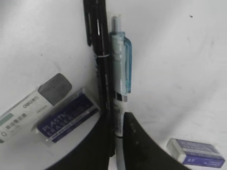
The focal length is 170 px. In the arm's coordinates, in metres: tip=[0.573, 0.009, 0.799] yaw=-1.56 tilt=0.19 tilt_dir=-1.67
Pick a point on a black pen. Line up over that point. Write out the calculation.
Black pen: pixel (100, 64)
Spot straight below the gripper: (111, 110)
Offset right in the image ≈ -0.009 m
Offset up in the image ≈ 0.043 m
Image right, in the arm's axes = (cos(yaw), sin(yaw)) = (cos(-1.56), sin(-1.56)) = (0.011, -1.000)
Image up, in the arm's axes = (-sin(yaw), cos(yaw)) = (1.000, 0.011)
Move = offset right * image right + offset up * image up = -0.009 * (0.011, -1.000) + 0.043 * (1.000, 0.011) = (0.043, 0.009) m
Goal = tip + move = (0.573, 0.009) + (0.043, 0.009) = (0.616, 0.018) m
Length of the move = sqrt(0.043^2 + 0.009^2) = 0.044 m
Lined up before moving (within 0.02 m)? 0.044 >= 0.02, so no
